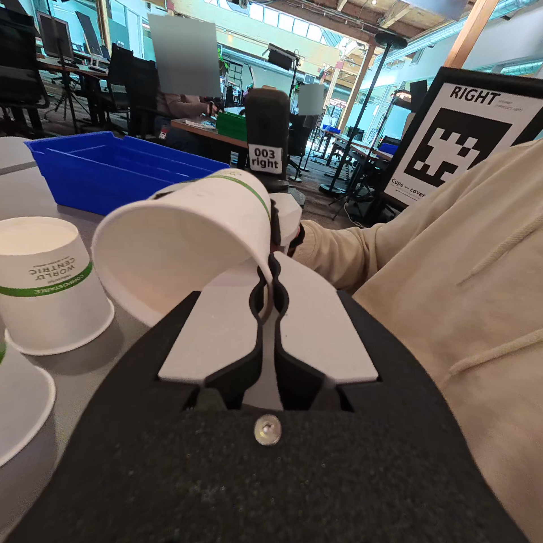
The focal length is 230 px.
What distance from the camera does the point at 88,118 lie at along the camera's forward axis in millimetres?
3539

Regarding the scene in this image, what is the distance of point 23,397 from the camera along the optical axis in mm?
165

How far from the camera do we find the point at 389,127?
14.474 feet

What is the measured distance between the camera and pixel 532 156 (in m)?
0.270

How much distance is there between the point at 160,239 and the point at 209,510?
0.376 ft

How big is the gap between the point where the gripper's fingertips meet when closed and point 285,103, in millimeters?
170

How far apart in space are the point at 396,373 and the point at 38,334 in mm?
290

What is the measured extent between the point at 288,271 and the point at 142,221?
7.6cm

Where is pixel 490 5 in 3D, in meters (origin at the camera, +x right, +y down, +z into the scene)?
(2.331, -2.828, 2.425)

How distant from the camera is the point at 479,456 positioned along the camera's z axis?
207 millimetres

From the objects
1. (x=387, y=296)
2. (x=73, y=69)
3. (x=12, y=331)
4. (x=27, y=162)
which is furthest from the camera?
(x=73, y=69)

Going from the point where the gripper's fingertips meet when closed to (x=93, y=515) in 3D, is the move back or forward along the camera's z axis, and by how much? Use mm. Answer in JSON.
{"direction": "back", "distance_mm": 105}

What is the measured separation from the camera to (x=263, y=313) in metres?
0.122

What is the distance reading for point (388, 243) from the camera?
1.385ft

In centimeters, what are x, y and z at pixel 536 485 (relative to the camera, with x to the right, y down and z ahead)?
(20.3, 16.5, 17.5)

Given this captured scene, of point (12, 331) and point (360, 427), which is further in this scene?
point (12, 331)

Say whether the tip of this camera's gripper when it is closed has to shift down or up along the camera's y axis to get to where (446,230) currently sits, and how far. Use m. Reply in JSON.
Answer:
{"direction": "up", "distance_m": 0.047}

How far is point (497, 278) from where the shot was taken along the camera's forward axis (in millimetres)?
244

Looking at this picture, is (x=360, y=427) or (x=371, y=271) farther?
(x=371, y=271)

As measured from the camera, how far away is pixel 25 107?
2.057 m

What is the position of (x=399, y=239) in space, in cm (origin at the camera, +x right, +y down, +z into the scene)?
(22.9, -5.8, 40.8)

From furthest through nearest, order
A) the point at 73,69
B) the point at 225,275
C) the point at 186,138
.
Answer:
the point at 73,69 > the point at 186,138 > the point at 225,275

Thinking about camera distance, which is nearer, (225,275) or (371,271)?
(225,275)

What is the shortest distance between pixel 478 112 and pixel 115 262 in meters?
0.723

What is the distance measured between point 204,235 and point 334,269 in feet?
1.035

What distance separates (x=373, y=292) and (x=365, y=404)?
35.4 cm

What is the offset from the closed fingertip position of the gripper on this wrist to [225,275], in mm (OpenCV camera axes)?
(-20, 11, -39)
